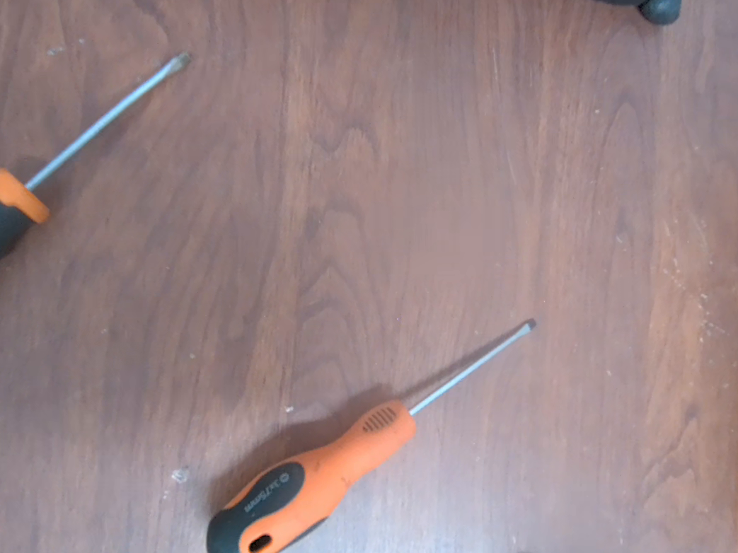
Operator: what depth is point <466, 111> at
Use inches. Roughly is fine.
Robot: 9 in.
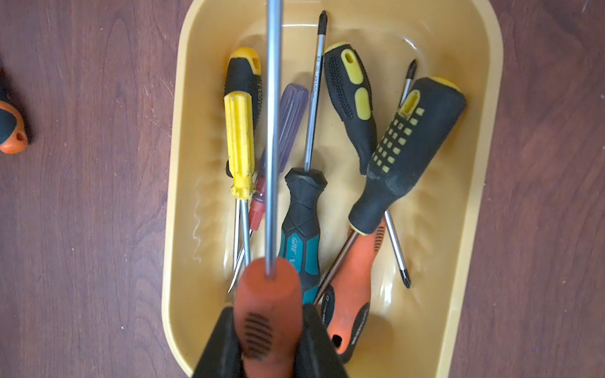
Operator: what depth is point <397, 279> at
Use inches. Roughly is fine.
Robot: 9 in.
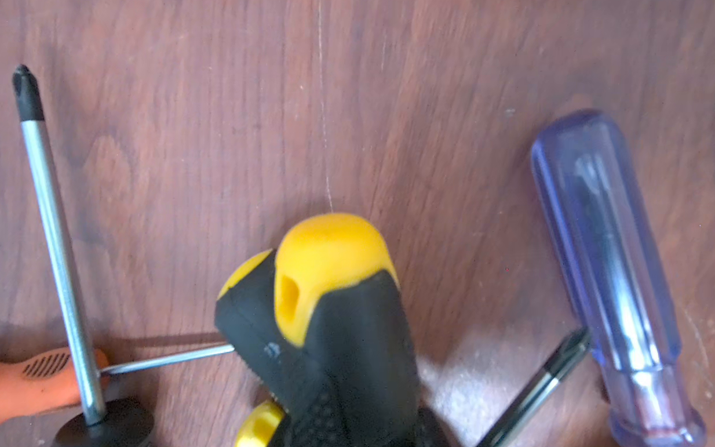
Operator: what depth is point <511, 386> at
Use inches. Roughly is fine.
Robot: 5 in.
